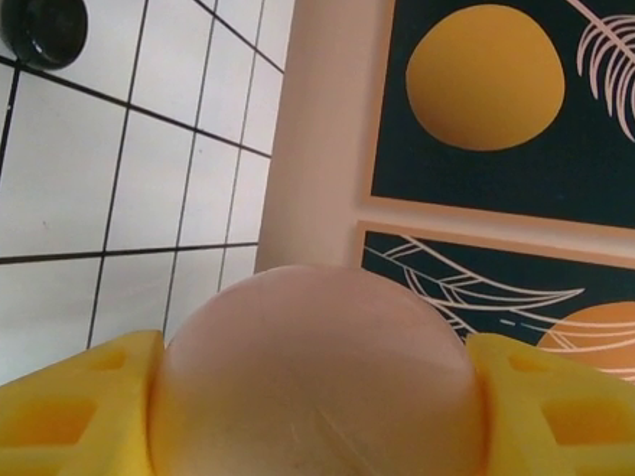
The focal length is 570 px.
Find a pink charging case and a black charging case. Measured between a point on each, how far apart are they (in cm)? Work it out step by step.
Pink charging case: at (315, 401), depth ≈ 7.3 cm
Black charging case: at (44, 19), depth ≈ 27.6 cm
Gap across the image ≈ 16.0 cm
Depth gap = 27.6 - 7.3 = 20.3 cm
Total distance = √(gap across the image² + depth gap²) = √(16.0² + 20.3²) = 25.8 cm
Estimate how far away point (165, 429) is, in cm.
7.5
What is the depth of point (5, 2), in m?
0.270
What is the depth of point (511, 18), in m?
0.677
